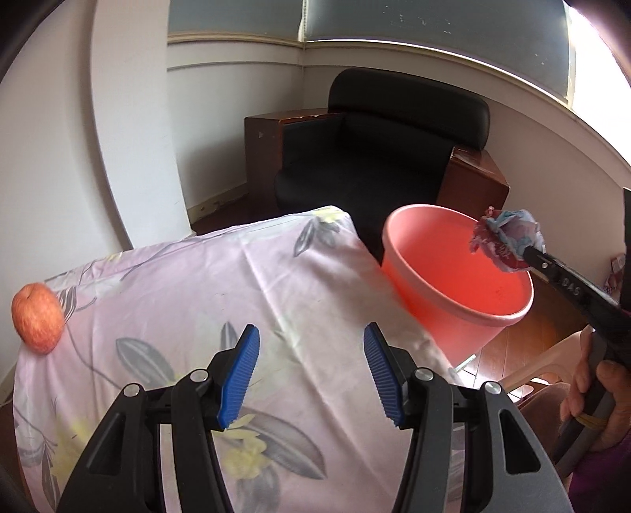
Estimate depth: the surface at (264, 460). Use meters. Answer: Approximately 0.131 meters.
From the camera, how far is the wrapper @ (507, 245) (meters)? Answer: Approximately 0.200 meters.
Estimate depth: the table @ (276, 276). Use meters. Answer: Approximately 0.264 meters.
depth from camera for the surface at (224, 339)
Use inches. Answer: Approximately 8.1 inches.
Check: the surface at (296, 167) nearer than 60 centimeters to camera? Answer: Nope.
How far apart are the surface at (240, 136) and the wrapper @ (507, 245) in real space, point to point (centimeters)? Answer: Approximately 135.7 centimeters.
